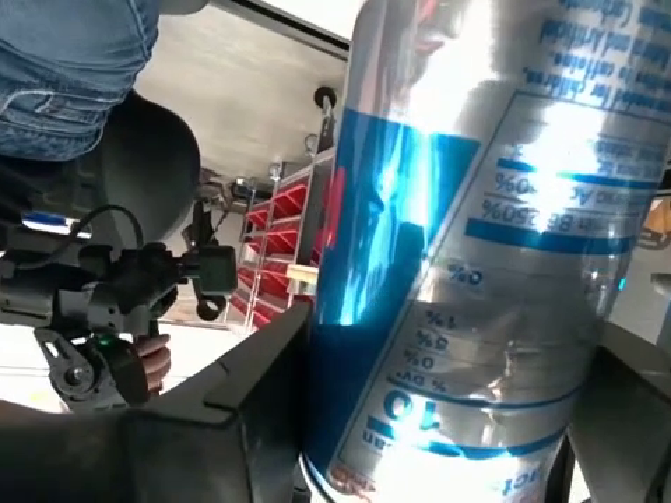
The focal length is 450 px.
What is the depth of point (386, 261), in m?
0.073
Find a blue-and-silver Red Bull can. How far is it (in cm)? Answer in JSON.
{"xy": [520, 97], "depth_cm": 6.3}
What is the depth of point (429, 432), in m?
0.076
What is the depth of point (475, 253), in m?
0.070
